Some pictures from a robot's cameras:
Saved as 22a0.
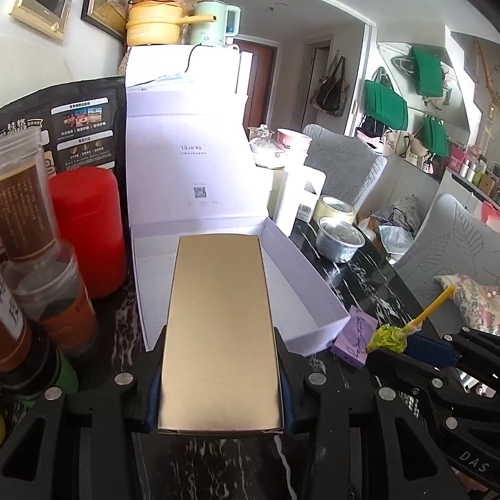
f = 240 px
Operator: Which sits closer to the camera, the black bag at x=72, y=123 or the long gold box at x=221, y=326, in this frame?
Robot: Looks like the long gold box.
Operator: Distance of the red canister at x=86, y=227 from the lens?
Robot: 22 centimeters from the camera.
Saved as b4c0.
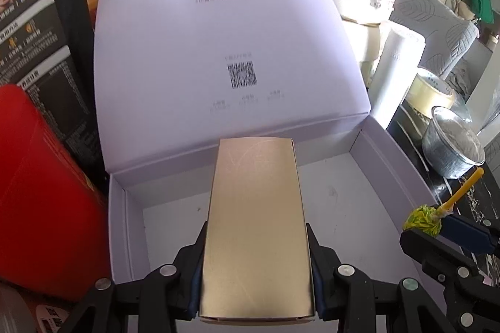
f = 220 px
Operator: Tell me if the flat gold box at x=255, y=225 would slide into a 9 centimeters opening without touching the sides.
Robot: Yes
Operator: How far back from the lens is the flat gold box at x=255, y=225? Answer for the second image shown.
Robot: That's 9 centimeters.
